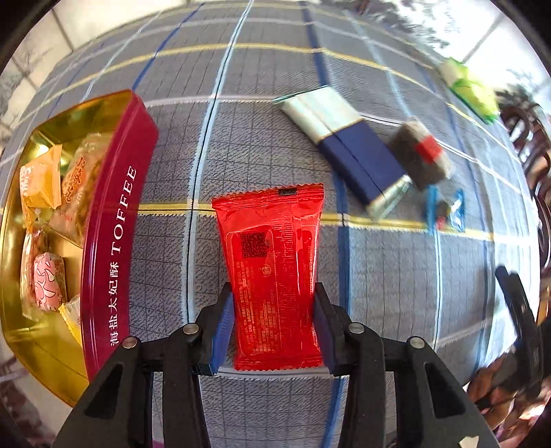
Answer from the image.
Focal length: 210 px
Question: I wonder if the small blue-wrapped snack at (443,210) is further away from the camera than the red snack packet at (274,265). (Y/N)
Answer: Y

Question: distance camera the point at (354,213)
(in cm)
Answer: 16.5 cm

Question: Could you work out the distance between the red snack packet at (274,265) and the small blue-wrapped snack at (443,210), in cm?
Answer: 18.6 cm

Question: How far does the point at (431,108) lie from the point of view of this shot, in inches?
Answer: 8.5 in

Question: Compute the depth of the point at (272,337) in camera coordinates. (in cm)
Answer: 11.6 cm

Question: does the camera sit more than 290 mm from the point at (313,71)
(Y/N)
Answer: N

